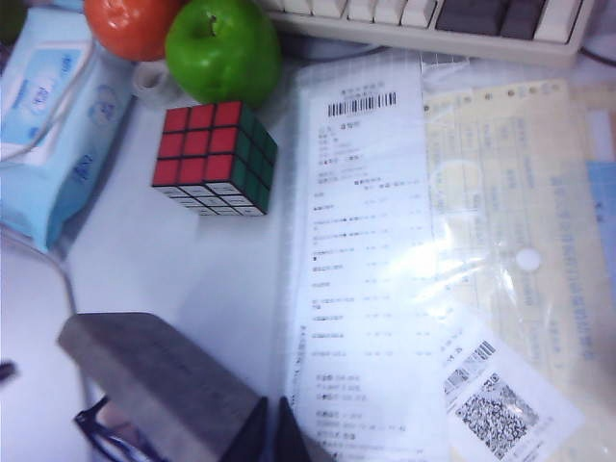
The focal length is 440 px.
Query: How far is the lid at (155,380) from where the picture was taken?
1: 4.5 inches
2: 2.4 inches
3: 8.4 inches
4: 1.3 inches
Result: 3
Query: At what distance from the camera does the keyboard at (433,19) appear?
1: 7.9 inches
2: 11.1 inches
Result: 2
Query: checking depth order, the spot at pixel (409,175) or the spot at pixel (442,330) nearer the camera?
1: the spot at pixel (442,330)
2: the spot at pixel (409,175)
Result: 1
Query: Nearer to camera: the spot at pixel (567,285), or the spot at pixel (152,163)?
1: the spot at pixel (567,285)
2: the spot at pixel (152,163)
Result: 1
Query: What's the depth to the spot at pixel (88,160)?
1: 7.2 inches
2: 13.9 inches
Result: 2
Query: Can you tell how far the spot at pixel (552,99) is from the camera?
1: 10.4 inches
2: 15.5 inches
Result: 1
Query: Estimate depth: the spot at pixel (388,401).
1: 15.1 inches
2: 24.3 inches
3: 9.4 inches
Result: 3
